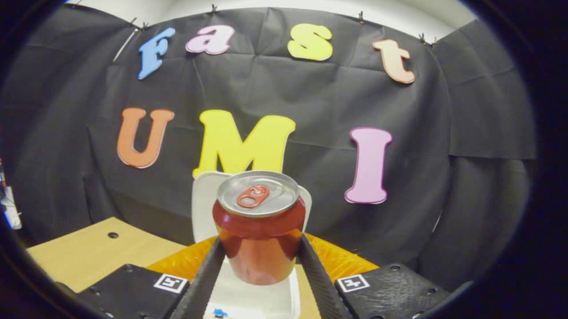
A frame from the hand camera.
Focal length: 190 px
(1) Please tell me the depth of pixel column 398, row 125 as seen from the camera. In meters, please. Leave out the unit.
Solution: 0.584
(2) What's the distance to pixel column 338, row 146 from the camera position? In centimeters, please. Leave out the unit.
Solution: 61.4
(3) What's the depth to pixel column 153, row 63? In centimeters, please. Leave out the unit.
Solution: 59.3
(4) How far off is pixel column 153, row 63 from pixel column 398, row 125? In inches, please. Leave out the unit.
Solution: 44.7
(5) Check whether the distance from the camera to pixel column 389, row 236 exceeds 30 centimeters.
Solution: Yes
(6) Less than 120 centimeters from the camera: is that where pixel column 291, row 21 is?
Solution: Yes
